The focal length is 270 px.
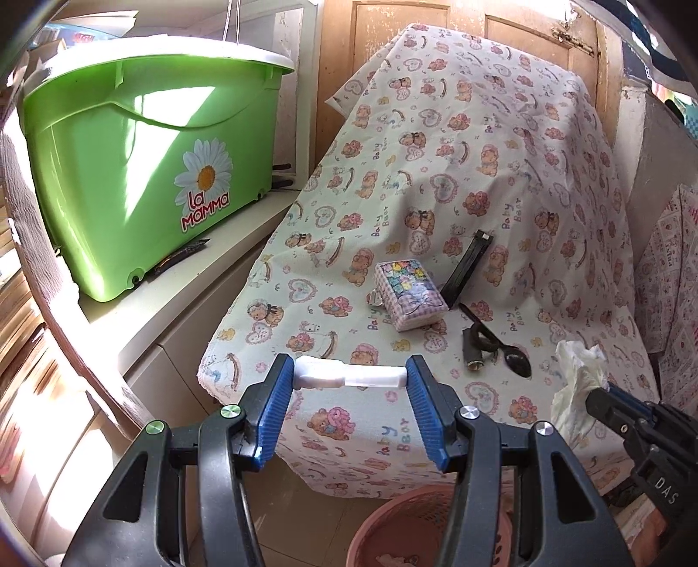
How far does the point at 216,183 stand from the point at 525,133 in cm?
44.1

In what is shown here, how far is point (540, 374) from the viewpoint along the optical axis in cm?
21.5

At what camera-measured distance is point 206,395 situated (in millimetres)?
332

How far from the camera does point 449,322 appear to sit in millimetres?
275

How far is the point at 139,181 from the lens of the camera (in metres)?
0.200

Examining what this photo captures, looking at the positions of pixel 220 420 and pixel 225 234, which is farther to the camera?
pixel 225 234

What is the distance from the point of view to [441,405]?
8.1cm

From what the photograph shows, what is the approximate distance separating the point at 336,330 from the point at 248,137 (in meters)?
0.331

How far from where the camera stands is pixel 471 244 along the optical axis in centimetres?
28.9

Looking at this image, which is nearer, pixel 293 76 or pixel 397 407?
pixel 397 407

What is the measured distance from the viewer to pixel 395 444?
17.0cm

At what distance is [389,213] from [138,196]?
0.934 feet

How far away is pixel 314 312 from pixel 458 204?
20.3 centimetres

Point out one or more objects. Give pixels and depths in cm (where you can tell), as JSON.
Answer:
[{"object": "dark band", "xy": [472, 348]}, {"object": "green La Mamma tub", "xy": [143, 158], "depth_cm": 19.1}, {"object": "cloth-covered table", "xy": [436, 174], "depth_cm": 28.3}, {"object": "pink basket", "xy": [410, 528]}]

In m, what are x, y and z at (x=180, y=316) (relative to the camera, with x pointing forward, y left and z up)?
(0.273, 0.198, -0.030)

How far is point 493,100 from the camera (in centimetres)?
27.5

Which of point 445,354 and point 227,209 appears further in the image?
point 227,209

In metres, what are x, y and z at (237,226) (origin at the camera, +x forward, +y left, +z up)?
(0.383, 0.169, 0.100)
